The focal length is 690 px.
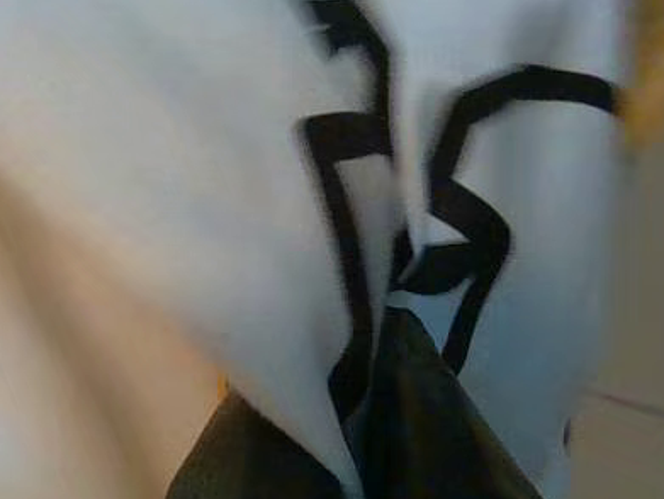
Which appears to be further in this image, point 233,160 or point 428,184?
point 428,184

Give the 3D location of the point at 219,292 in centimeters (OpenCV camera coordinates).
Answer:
(-1.1, 0.4, 6.4)

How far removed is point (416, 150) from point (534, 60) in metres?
0.036

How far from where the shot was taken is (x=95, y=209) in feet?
0.215

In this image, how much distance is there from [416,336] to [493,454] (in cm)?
1.7

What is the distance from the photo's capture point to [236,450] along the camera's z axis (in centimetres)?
6.3

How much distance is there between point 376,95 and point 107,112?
43 millimetres

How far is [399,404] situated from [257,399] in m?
0.014

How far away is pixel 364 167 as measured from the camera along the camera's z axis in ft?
0.267

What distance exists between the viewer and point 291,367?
0.213ft

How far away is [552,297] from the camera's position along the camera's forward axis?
118 millimetres

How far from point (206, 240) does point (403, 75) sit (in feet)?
0.168

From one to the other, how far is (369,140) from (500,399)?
5.1 centimetres

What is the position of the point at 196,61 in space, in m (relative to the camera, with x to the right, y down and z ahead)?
(-0.014, -0.020, 0.072)

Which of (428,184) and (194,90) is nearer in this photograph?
(194,90)

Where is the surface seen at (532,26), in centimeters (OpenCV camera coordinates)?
(3.4, -3.8, 12.2)

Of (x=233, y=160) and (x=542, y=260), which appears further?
(x=542, y=260)

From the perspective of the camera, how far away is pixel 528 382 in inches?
4.57

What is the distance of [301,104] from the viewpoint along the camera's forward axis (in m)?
0.077

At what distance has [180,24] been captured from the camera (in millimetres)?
73

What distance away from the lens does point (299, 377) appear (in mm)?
65
